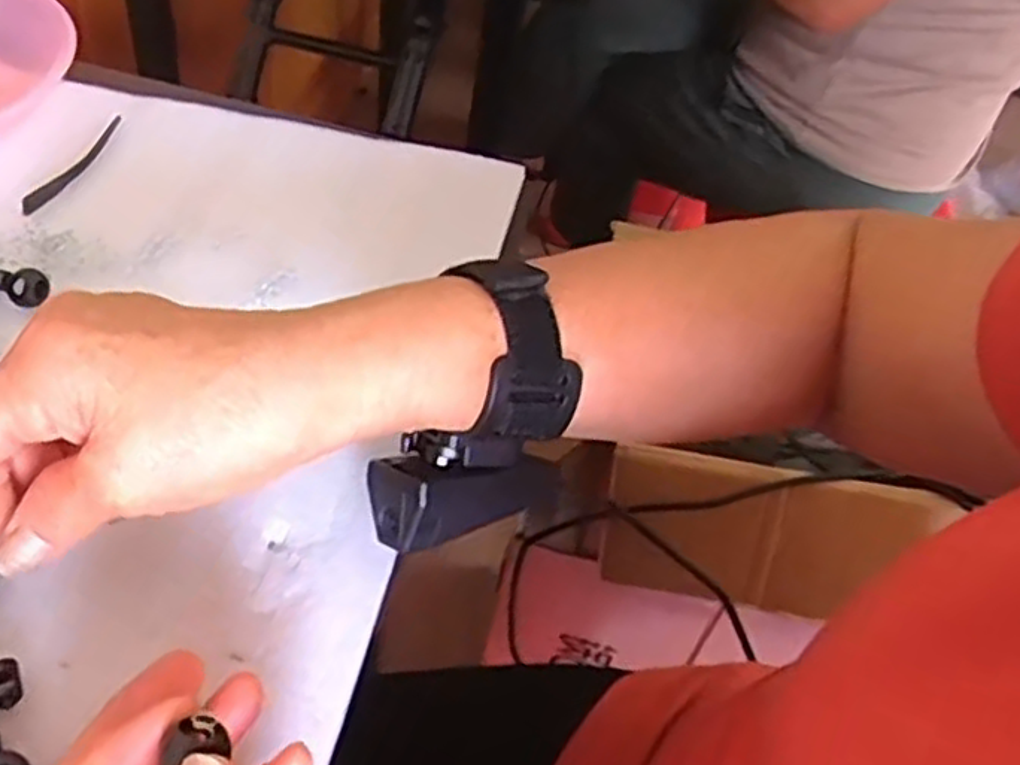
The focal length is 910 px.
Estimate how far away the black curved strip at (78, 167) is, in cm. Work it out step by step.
Opposite edges: (21, 211), (122, 120)
Real size: about 7.2 cm
Apparent size = sqrt((122 - 21)^2 + (211 - 120)^2) = 136 px
Depth = focal length * real size / apparent size = 910 * 7.2 / 136 = 48.2 cm
